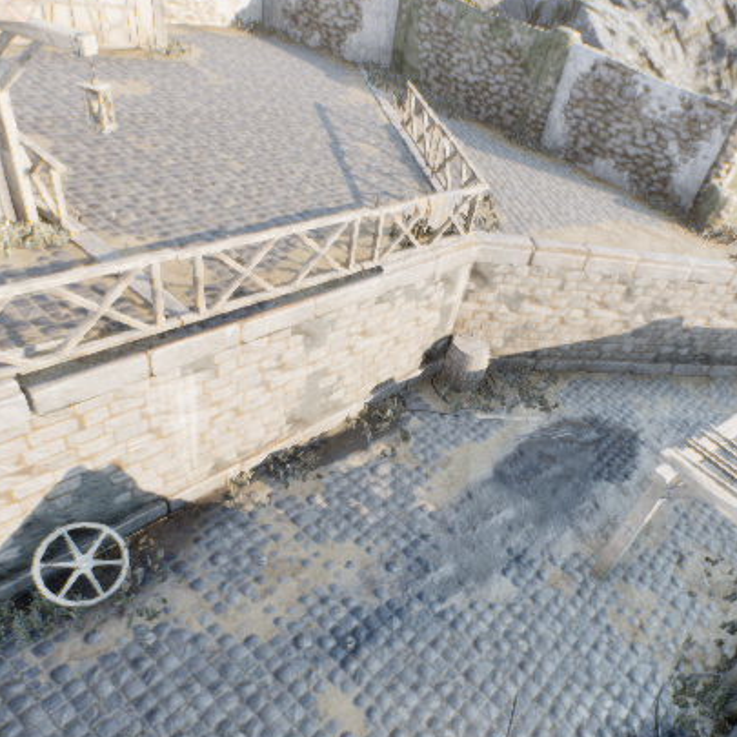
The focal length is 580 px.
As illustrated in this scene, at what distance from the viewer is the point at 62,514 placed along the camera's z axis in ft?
28.2

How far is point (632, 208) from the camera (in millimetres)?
17197

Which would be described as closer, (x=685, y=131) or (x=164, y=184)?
(x=164, y=184)

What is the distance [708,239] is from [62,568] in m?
17.3

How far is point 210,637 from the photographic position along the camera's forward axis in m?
8.38

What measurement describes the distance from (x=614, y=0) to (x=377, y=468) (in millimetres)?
22201

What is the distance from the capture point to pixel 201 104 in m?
16.8

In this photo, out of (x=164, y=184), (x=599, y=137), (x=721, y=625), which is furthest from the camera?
(x=599, y=137)

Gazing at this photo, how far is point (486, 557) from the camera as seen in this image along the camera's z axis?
33.3 feet

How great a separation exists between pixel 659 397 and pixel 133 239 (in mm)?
13107

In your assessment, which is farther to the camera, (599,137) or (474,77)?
(474,77)

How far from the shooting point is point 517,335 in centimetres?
1474

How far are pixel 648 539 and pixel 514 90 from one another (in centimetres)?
1571

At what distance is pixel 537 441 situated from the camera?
1305cm

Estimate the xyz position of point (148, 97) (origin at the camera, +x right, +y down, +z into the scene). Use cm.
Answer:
(-524, -647, 1643)

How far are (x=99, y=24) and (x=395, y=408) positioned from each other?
13.8 m

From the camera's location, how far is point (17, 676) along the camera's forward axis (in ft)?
25.3

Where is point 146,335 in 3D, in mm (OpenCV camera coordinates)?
(-2848, -342, 8283)

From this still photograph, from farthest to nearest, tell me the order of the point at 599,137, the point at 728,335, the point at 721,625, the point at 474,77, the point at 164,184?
the point at 474,77
the point at 599,137
the point at 728,335
the point at 164,184
the point at 721,625

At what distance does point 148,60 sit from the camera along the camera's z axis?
19.0m

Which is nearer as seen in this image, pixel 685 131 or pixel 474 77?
pixel 685 131

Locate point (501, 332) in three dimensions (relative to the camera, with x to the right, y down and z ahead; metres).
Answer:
(3.39, -0.84, 14.58)

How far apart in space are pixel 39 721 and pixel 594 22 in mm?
23770
